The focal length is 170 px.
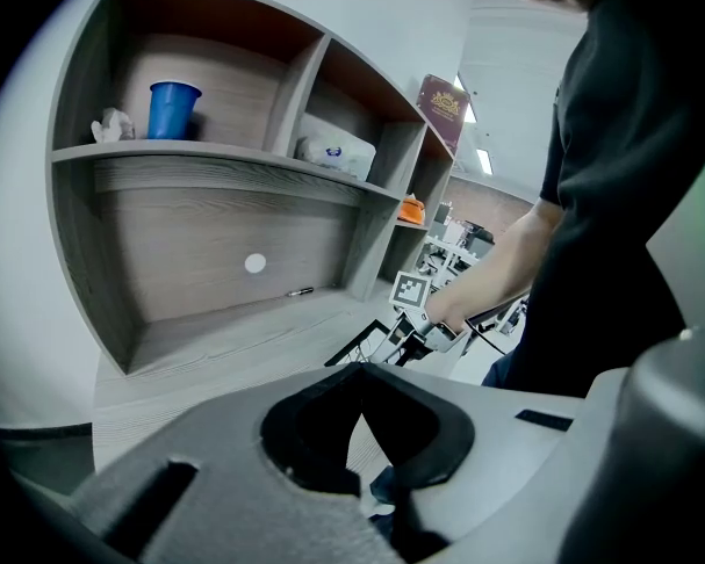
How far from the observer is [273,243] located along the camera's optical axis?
1.319 feet

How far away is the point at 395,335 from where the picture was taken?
1.053 ft

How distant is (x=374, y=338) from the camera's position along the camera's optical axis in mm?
366

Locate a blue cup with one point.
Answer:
(172, 109)

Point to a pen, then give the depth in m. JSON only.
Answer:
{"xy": [297, 293], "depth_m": 0.527}

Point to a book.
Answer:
(443,107)

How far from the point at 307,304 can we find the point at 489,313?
0.75 m

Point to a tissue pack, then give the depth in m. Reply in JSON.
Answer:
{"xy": [335, 153], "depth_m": 0.271}

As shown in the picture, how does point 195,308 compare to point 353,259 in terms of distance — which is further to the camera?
point 353,259

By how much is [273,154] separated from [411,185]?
1.933 ft

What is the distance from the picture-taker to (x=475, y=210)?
3571 millimetres

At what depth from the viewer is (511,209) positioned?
3067 mm

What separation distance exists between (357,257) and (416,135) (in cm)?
39.6

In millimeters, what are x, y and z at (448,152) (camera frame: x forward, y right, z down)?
(449, 315, -426)

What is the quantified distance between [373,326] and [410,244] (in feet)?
1.46

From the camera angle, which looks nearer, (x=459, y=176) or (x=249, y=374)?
(x=249, y=374)

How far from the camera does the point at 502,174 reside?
9.392ft

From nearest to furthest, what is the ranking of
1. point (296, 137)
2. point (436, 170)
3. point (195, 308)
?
point (296, 137) < point (195, 308) < point (436, 170)

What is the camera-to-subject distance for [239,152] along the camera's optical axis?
6.48 inches

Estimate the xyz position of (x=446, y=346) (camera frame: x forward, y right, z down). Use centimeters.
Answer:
(28.3, 16.9, 11.7)

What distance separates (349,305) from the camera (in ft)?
1.80
